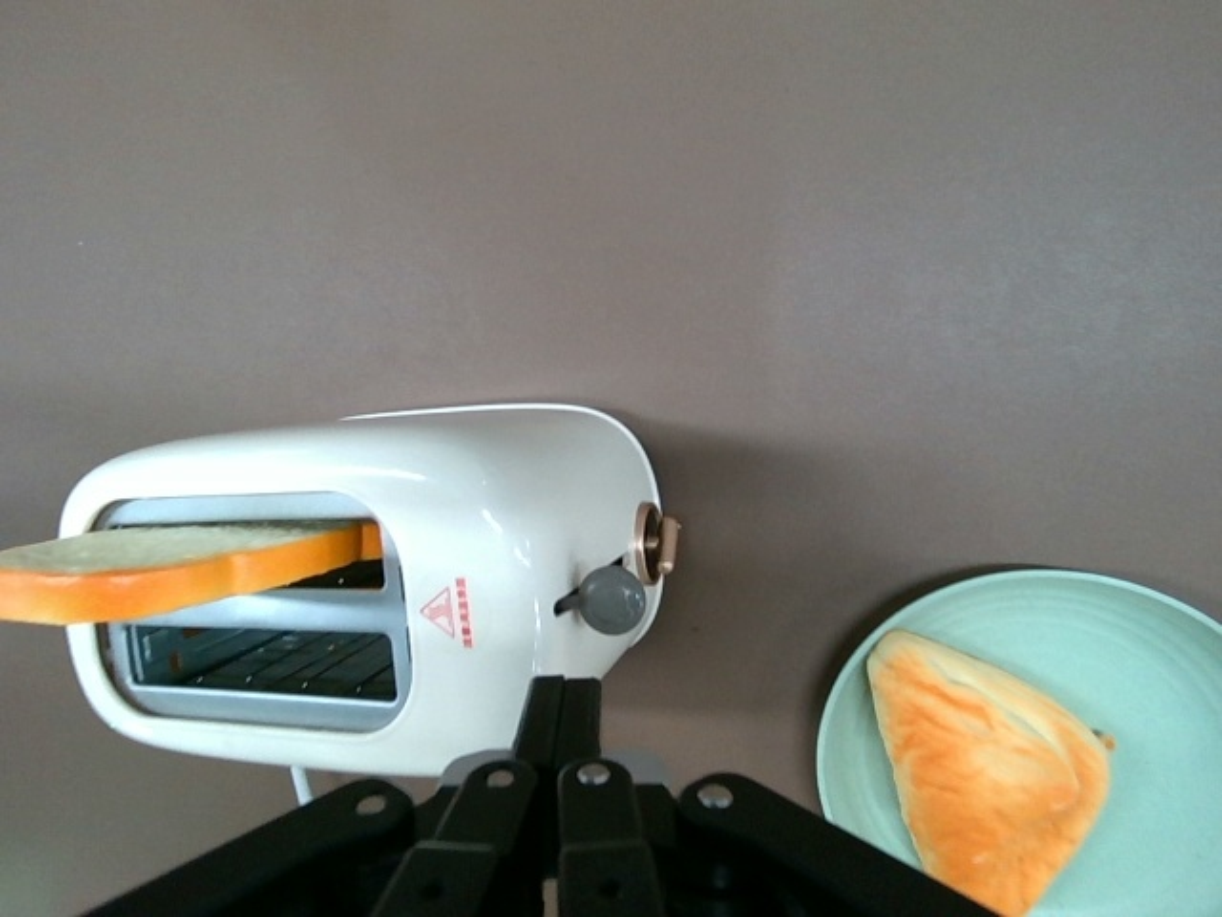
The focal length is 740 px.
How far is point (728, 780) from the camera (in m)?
0.11
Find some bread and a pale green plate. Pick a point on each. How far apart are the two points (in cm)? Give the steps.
Bread: pixel (999, 768), depth: about 30.8 cm
Pale green plate: pixel (1131, 658), depth: about 32.3 cm
Difference across the image: about 7.9 cm
Depth difference = 32.3 - 30.8 = 1.5 cm
Distance = sqrt(difference across the image^2 + depth difference^2) = sqrt(7.9^2 + 1.5^2) = 8.0 cm
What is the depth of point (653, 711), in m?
0.40
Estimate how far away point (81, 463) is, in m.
0.51
